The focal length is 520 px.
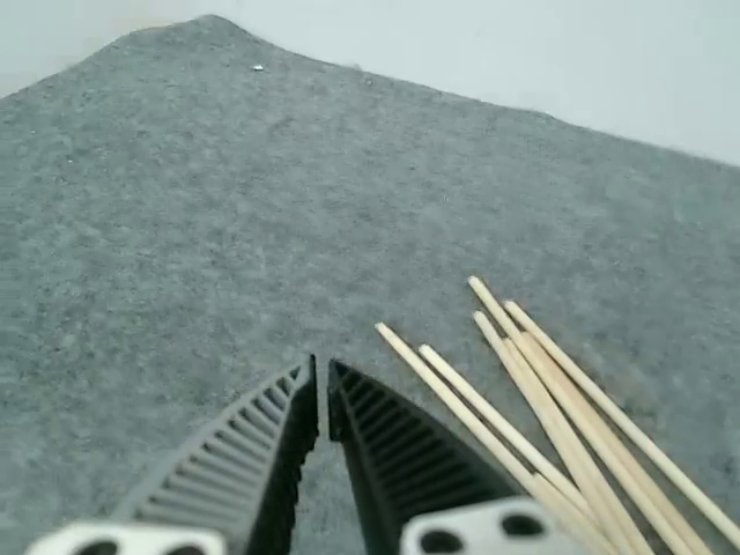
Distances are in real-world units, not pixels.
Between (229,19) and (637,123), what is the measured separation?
0.346m

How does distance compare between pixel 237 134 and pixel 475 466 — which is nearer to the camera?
pixel 475 466

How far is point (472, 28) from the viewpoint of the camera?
1.322ft

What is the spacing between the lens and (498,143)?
13.87 inches

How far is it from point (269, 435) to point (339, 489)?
0.103 meters

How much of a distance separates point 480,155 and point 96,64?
278 mm

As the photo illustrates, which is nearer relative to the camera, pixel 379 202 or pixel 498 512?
pixel 498 512

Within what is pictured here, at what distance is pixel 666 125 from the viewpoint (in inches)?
15.03

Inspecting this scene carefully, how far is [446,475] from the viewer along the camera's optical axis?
0.284 feet

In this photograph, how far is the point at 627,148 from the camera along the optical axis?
1.168ft

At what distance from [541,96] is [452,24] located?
0.289 feet

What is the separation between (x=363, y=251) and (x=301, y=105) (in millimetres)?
139

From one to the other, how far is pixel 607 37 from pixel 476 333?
0.844 ft

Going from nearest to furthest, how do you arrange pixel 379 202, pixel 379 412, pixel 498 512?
pixel 498 512 < pixel 379 412 < pixel 379 202

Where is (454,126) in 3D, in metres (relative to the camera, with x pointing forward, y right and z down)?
(0.362, 0.065, -0.101)

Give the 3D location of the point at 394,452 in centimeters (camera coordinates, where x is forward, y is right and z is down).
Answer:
(9.3, 0.6, 3.2)

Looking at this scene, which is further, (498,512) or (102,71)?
(102,71)

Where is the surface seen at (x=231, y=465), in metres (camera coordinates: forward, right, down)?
(0.088, -0.021, 0.032)

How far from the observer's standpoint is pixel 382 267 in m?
0.277

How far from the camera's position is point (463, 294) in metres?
0.269

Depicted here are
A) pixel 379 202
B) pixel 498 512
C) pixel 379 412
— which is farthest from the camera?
pixel 379 202

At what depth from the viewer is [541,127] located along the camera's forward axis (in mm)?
366

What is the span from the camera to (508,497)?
0.079 metres
